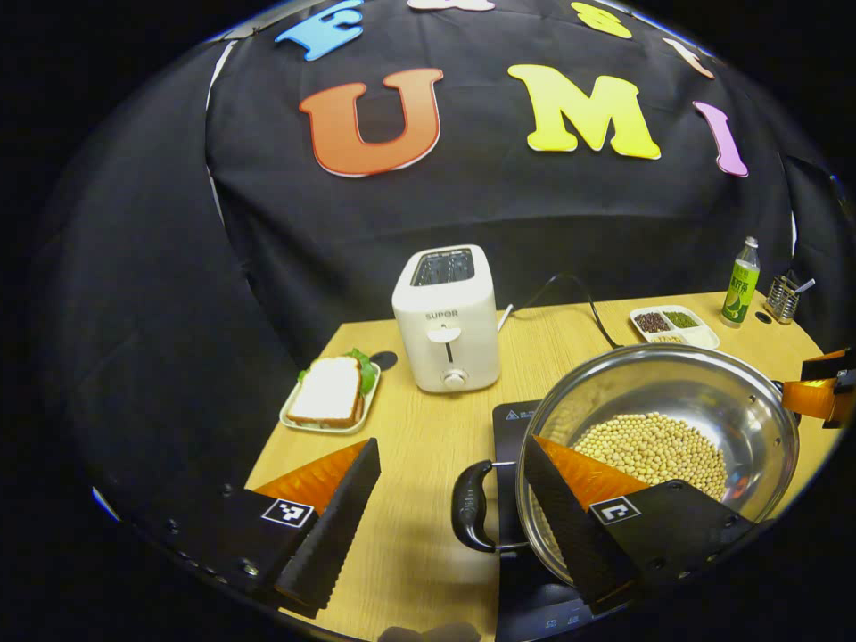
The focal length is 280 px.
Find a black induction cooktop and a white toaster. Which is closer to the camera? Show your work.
Black induction cooktop: at (513, 419), depth ≈ 27.1 cm
White toaster: at (447, 316), depth ≈ 30.0 cm
Depths: 27.1 < 30.0
Closer: black induction cooktop
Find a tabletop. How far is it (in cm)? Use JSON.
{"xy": [415, 446], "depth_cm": 30.0}
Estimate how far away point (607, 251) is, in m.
0.562
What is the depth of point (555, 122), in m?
0.416
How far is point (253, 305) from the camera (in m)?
0.549
